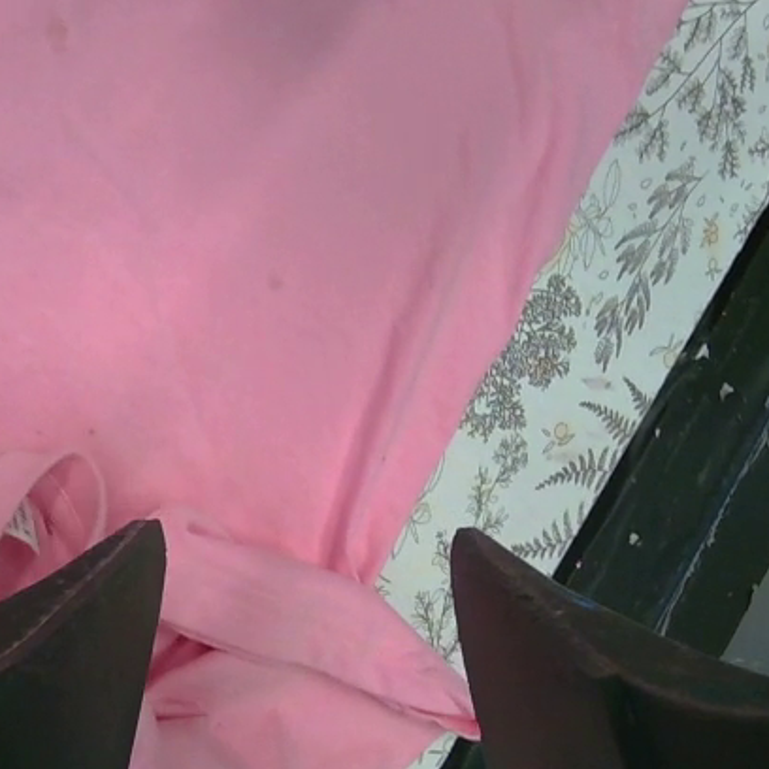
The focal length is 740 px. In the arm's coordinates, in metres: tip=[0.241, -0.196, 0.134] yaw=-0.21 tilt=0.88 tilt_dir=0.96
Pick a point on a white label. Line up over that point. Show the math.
White label: at (21, 528)
Spot straight below the gripper: (164, 477)
Error right in the image ≈ -0.048 m
Error up in the image ≈ -0.009 m
Image right, in the arm's axes = (cos(yaw), sin(yaw)) = (cos(-0.21), sin(-0.21)) = (0.978, -0.208)
Image up, in the arm's axes = (-sin(yaw), cos(yaw)) = (0.208, 0.978)
Move = error right × image right + error up × image up = -0.048 × (0.978, -0.208) + (-0.009) × (0.208, 0.978) = (-0.049, 0.001) m
New position = tip + move = (0.241, -0.196) + (-0.049, 0.001) = (0.192, -0.195) m
Length of the move = √((-0.049)² + 0.001²) = 0.049 m
Lined up before moving (within 0.02 m)? 0.049 ≥ 0.02, so no
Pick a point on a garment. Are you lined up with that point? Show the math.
Garment: at (85, 261)
Spot straight below the gripper: (164, 477)
Error right in the image ≈ -0.025 m
Error up in the image ≈ 0.071 m
Image right, in the arm's axes = (cos(yaw), sin(yaw)) = (cos(-0.21), sin(-0.21)) = (0.978, -0.208)
Image up, in the arm's axes = (-sin(yaw), cos(yaw)) = (0.208, 0.978)
Move = error right × image right + error up × image up = -0.025 × (0.978, -0.208) + 0.071 × (0.208, 0.978) = (-0.010, 0.075) m
New position = tip + move = (0.241, -0.196) + (-0.010, 0.075) = (0.231, -0.121) m
Length of the move = √((-0.010)² + 0.075²) = 0.076 m
Lined up (within 0.02 m)? 0.076 ≥ 0.02, so no
